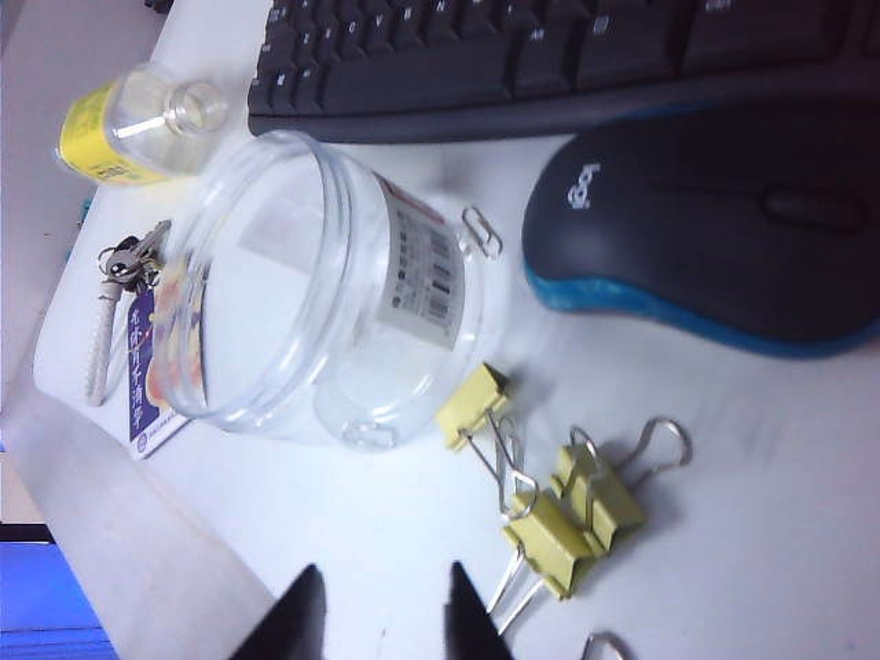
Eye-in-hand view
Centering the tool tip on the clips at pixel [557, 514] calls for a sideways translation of 3.7 centimetres to the right.
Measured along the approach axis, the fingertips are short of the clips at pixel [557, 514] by 5.5 centimetres.
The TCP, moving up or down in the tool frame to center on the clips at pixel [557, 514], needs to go 4.8 centimetres down.
